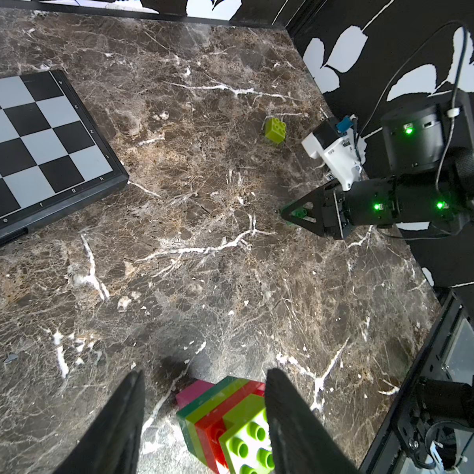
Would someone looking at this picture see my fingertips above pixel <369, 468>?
Yes.
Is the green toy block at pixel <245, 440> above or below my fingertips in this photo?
The green toy block at pixel <245, 440> appears below the fingertips in the photo.
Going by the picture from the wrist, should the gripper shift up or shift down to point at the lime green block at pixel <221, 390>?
Go down to aim at the lime green block at pixel <221, 390>.
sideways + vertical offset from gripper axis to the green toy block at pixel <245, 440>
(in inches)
1 inch right and 4 inches down in the gripper frame.
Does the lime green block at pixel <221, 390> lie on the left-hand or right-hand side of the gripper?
My answer: right.
